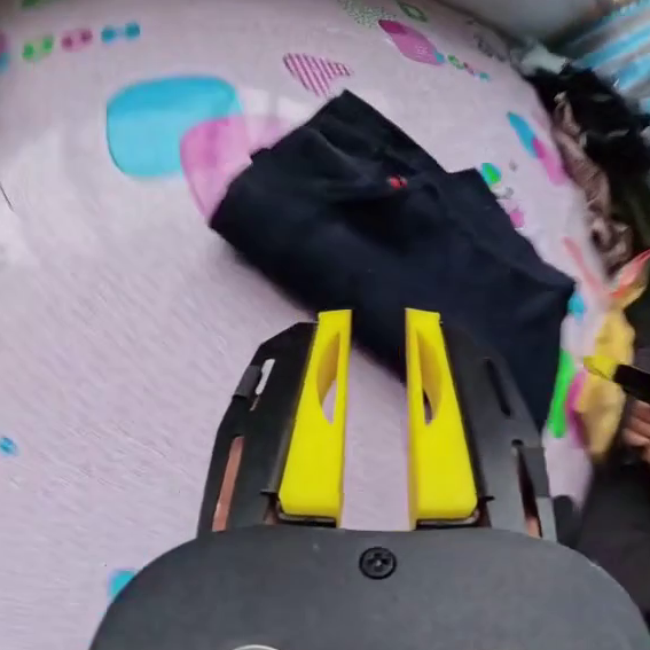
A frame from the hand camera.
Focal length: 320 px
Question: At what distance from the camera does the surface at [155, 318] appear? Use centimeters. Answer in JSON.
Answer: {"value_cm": 24.3}

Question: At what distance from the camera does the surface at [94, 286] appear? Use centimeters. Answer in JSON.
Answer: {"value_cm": 22.7}

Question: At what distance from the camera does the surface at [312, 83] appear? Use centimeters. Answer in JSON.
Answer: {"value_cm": 35.8}

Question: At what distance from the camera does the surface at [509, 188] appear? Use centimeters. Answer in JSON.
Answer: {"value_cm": 50.3}

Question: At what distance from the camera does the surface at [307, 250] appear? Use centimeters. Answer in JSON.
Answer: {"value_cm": 26.1}

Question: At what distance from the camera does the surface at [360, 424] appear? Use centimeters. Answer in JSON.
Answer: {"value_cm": 29.1}

